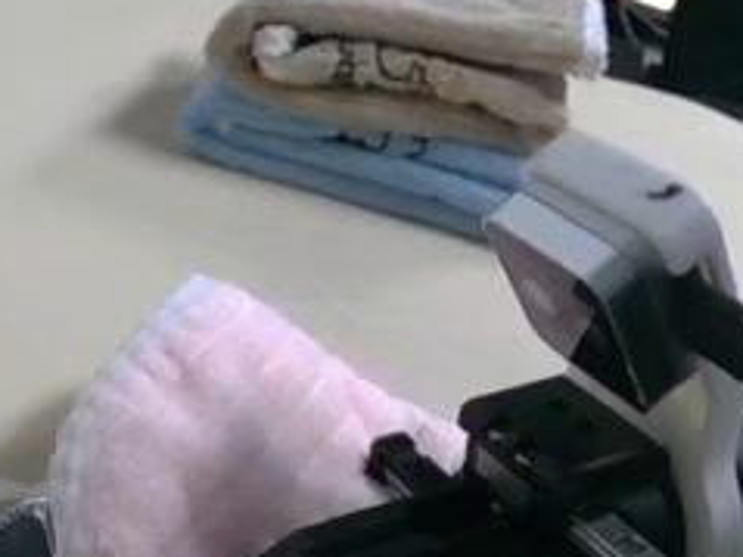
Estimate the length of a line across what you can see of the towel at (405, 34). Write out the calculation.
Physical size: about 15.1 cm
Opposite edges: (230, 11), (603, 61)
Apparent size = sqrt((603 - 230)^2 + (61 - 11)^2) = 376 px
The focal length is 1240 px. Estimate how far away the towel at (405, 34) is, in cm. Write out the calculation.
Distance = focal length * physical size / apparent size = 1240 * 15.1 / 376 = 49.8 cm
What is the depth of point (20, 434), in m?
0.33
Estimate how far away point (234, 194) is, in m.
0.50
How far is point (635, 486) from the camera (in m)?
0.27
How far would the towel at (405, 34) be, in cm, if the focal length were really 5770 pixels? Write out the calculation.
Distance = focal length * physical size / apparent size = 5770 * 15.1 / 376 = 231.7 cm
